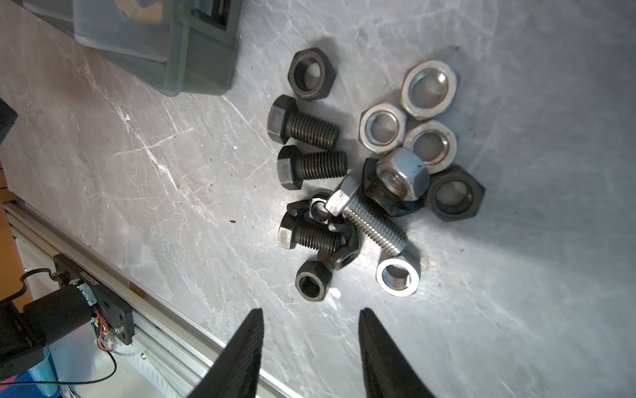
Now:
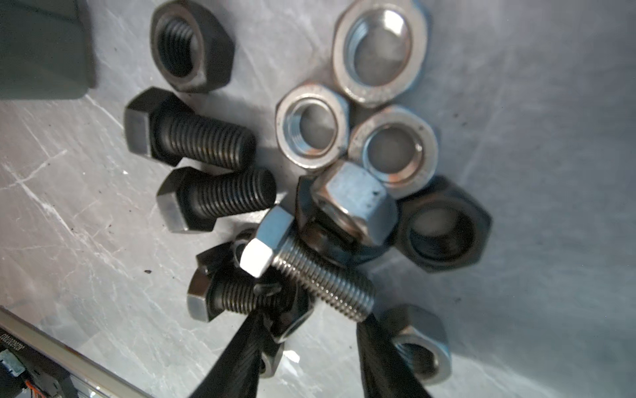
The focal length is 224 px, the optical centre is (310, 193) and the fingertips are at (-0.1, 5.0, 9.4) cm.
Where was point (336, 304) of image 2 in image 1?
[380, 242]
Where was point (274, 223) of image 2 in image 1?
[350, 183]
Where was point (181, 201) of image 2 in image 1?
[292, 164]
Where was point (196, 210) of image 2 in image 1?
[298, 172]
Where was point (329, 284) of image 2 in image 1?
[378, 227]
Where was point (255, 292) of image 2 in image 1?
[329, 228]
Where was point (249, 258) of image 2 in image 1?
[333, 201]
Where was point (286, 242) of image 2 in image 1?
[354, 197]
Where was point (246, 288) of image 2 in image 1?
[316, 231]
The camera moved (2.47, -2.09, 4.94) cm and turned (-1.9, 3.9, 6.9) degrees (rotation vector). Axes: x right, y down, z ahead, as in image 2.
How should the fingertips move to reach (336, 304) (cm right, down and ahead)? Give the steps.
Match in image 1: (380, 242)
Lens distortion: small
Corrected for the turn = (380, 242) rotated by (1.9, -3.9, -6.9) degrees = (368, 226)
Shift in y = 226 - 304 = -78 px
Pixels from centre = 226 - 193 = 33 px
Depth = (focal length * move down - pixels from centre * move ahead) / shift = (224 * (-2.09) - 33 * 4.94) / (-78) = (-468.16 - 163.02) / (-78) = -631.18 / (-78) = 8.1 cm
Right of the camera ≈ 0.9 cm
Down from the camera ≈ 3.8 cm
Offset = (right, down, depth) - fingertips = (0.9, 3.8, 8.1) - (-0.1, 5.0, 9.4) = (1.0, -1.2, -1.3) cm
Between the fingers? maybe
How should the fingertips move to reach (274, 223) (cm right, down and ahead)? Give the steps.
Match in image 1: (350, 183)
Lens distortion: small
Corrected for the turn = (350, 183) rotated by (1.9, -3.9, -6.9) degrees = (333, 172)
Shift in x = 333 - 274 = 59 px
Pixels from centre = 333 - 310 = 23 px
Depth = (focal length * move right - pixels from centre * move ahead) / shift = (224 * 2.47 - 23 * 4.94) / 59 = (553.28 - 113.62) / 59 = 439.66 / 59 = 7.5 cm
Right of the camera = (x - centre x) * depth / focal length = (274 - 310) * 7.5 / 224 = -1.2 cm
Down from the camera = (y - centre y) * depth / focal length = (223 - 193) * 7.5 / 224 = 1.0 cm
Offset = (right, down, depth) - fingertips = (-1.2, 1.0, 7.5) - (-0.1, 5.0, 9.4) = (-1.1, -4.0, -1.9) cm
Between the fingers? no
